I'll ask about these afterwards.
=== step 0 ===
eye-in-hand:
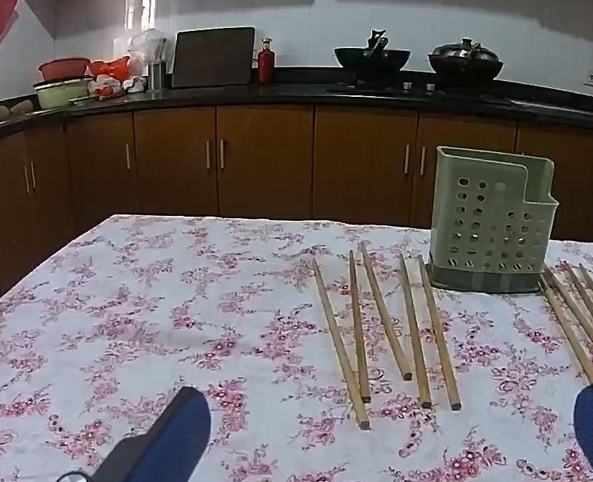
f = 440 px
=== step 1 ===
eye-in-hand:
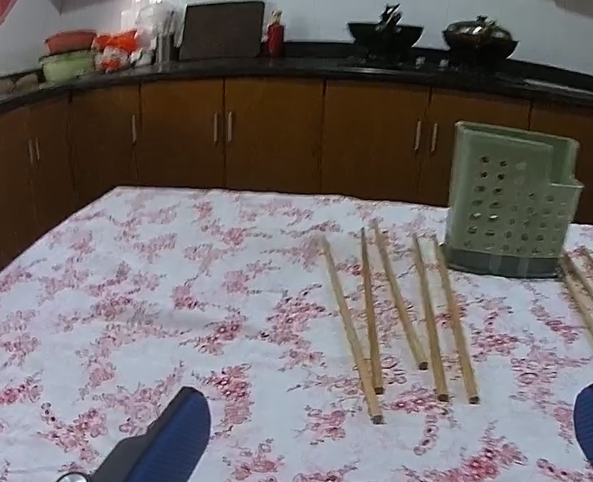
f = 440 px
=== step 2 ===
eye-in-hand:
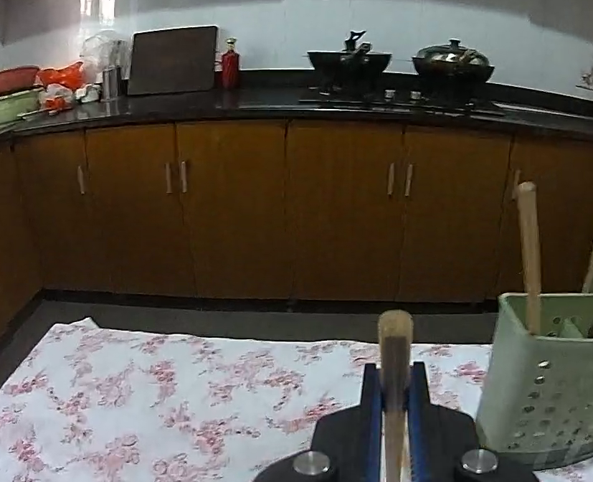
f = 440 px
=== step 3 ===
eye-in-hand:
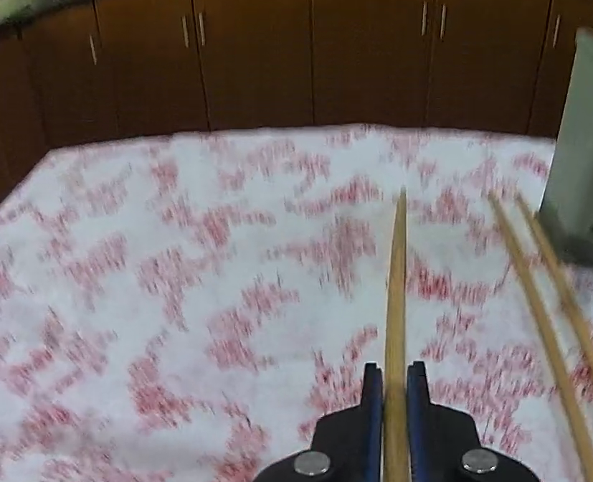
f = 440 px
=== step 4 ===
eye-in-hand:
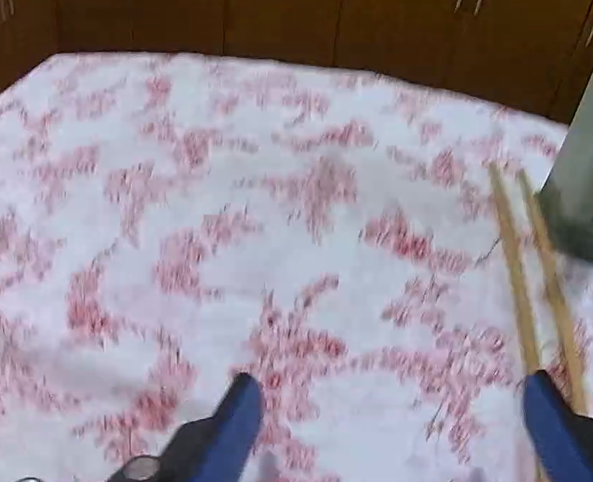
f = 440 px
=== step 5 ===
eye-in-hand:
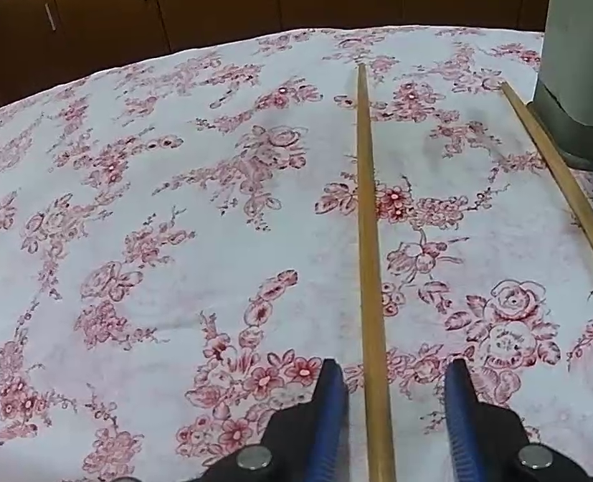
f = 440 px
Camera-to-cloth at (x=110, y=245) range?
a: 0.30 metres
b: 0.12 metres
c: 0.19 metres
c
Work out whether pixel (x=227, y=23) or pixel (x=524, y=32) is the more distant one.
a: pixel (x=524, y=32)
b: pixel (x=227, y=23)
b
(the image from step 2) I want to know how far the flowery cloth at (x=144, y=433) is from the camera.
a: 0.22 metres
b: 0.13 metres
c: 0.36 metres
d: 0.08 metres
c
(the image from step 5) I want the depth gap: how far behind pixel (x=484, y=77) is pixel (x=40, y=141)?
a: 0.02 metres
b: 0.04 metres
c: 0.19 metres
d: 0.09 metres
b
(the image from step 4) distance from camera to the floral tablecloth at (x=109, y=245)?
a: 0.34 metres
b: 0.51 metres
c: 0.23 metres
c
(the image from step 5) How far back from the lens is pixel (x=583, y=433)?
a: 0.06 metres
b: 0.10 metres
b
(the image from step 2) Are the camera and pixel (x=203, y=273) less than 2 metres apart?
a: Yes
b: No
a
